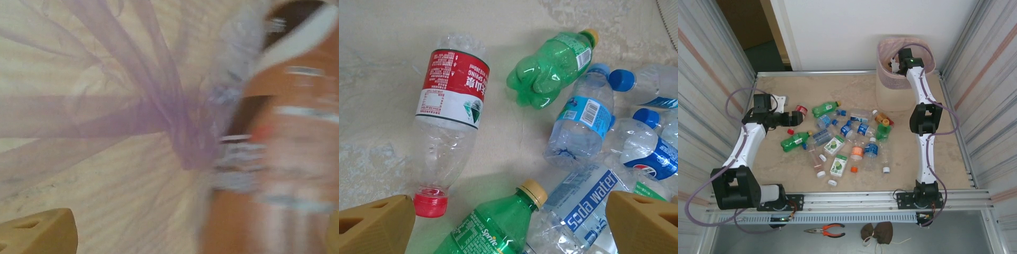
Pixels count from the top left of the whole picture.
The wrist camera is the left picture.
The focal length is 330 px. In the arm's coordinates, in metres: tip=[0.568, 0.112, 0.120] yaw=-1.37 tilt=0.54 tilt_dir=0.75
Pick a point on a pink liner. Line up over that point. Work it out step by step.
Pink liner: pixel (101, 75)
Spot straight below the gripper: (255, 161)
Offset right in the image ≈ -0.106 m
Offset up in the image ≈ 0.053 m
Image right, in the arm's axes = (cos(yaw), sin(yaw)) = (cos(-1.37), sin(-1.37)) = (0.199, -0.980)
Image up, in the arm's axes = (-sin(yaw), cos(yaw)) = (0.980, 0.199)
Move = offset right × image right + offset up × image up = -0.106 × (0.199, -0.980) + 0.053 × (0.980, 0.199) = (0.031, 0.114) m
Target = tip + move = (0.568, 0.112) + (0.031, 0.114) = (0.599, 0.226) m
Distance to move = √(0.031² + 0.114²) = 0.118 m
Lined up before the move (within 0.02 m)? 0.118 ≥ 0.02, so no
